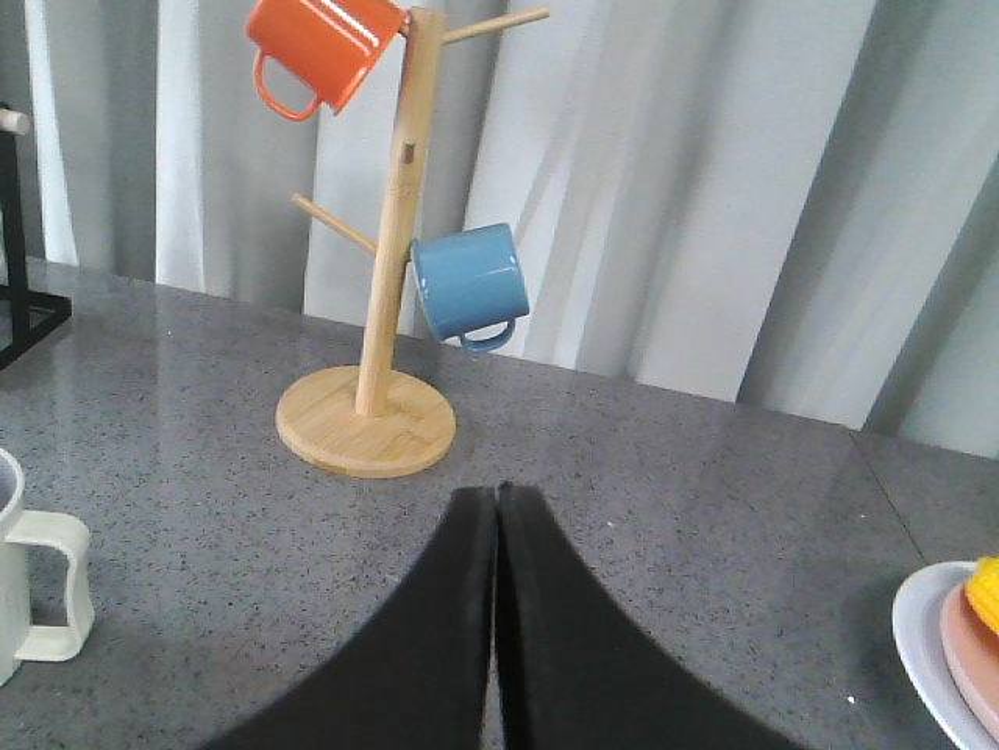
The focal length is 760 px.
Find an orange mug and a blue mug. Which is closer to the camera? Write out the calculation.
Orange mug: pixel (328, 39), depth ≈ 42.9 cm
Blue mug: pixel (470, 280), depth ≈ 49.3 cm
Comparison: 42.9 < 49.3
Closer to the camera: orange mug
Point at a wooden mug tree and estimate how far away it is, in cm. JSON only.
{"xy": [359, 421], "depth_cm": 55.5}
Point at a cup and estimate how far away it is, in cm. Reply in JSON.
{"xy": [25, 641], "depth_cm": 35.2}
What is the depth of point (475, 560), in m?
0.090
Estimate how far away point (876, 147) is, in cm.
60.6
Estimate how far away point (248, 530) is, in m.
0.458
